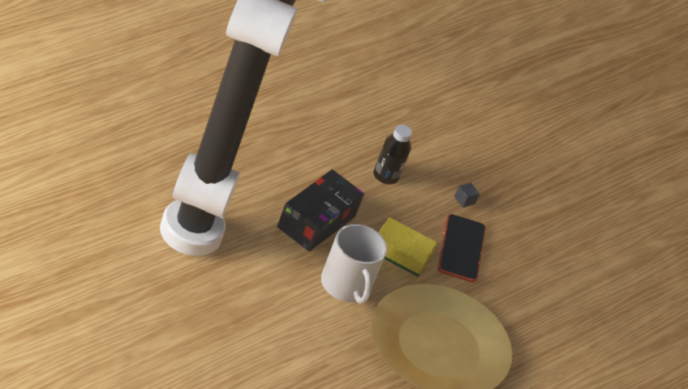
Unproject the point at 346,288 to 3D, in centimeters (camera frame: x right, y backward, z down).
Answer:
(0.3, -386.5, 15.7)

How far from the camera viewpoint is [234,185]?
3816 millimetres

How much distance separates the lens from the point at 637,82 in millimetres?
4506

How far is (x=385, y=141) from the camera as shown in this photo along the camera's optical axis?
407.3 cm

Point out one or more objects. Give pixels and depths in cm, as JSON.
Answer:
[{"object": "mug", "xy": [354, 263], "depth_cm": 382.4}, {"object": "sponge", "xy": [406, 246], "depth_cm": 396.3}]

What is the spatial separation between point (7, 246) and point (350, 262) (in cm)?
56.4

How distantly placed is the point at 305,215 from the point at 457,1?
799 millimetres

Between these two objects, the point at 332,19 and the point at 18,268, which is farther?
the point at 332,19

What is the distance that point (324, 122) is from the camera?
418.5cm

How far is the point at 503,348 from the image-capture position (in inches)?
153.03

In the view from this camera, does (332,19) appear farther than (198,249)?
Yes

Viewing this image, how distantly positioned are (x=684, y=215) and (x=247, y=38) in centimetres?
106.7

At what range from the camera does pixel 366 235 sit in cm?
389.3

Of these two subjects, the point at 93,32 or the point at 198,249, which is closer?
the point at 198,249

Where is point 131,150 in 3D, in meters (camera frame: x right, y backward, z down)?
(-0.370, -4.003, -0.077)

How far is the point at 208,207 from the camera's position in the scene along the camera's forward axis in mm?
3794

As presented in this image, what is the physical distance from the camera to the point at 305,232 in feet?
12.888

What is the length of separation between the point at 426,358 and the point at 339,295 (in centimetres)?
18.3
